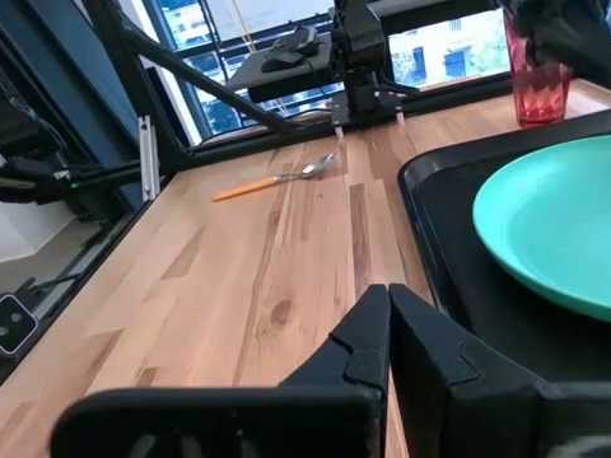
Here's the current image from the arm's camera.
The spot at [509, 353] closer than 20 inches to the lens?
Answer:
Yes
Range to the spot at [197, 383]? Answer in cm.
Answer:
Depth: 31.9 centimetres.
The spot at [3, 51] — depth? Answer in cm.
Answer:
The camera is 221.3 centimetres from the spot at [3, 51].
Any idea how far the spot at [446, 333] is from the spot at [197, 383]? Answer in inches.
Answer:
The distance is about 11.2 inches.
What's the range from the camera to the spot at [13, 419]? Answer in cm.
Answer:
It's roughly 34.6 centimetres from the lens.
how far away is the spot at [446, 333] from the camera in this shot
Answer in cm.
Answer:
Approximately 7.3 centimetres.
